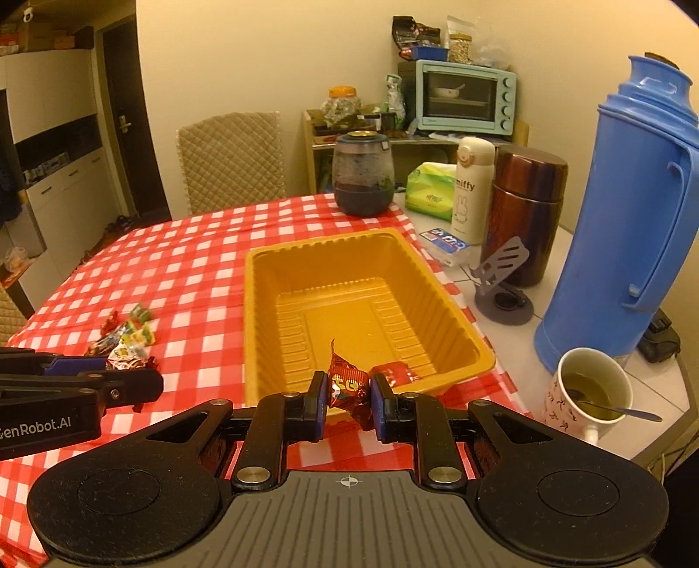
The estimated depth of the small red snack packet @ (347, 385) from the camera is 13 centimetres.
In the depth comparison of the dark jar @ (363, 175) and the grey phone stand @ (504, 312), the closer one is the grey phone stand.
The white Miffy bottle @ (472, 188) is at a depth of 48 centimetres.
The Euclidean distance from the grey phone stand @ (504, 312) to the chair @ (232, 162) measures 115 centimetres.
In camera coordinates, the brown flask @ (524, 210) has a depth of 38 centimetres.
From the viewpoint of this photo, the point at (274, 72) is 113 centimetres away.
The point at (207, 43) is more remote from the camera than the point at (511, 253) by 61 centimetres.
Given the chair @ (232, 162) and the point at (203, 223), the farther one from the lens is the chair @ (232, 162).
